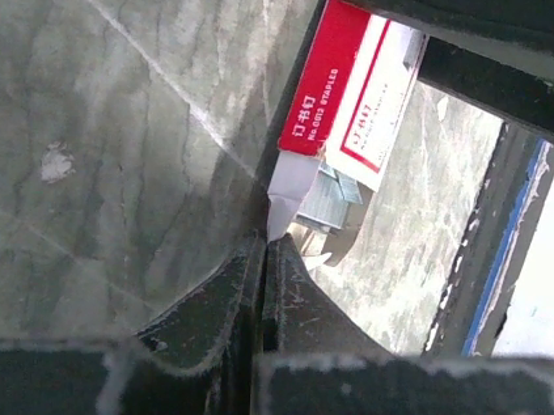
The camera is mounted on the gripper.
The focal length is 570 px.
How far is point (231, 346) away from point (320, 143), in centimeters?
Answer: ~7.3 centimeters
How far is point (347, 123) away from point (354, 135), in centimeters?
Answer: ~0.4 centimeters
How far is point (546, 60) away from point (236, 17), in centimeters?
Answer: ~6.6 centimeters
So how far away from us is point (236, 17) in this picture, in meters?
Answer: ~0.127 meters
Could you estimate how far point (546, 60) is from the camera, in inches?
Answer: ~3.9 inches
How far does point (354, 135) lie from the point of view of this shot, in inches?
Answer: ~5.7 inches
